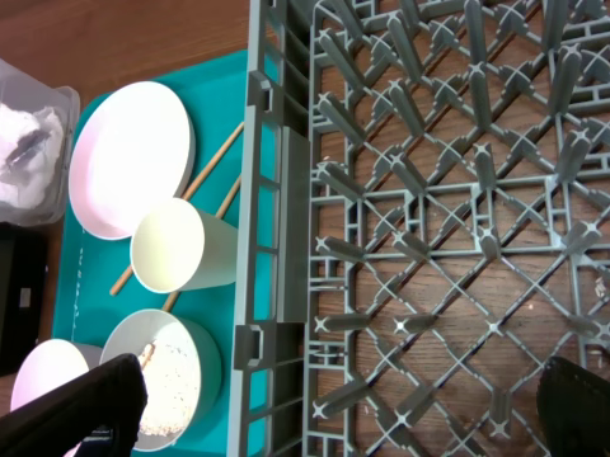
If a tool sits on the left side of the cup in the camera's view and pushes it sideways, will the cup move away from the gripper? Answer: no
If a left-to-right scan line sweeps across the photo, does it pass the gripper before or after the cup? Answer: after
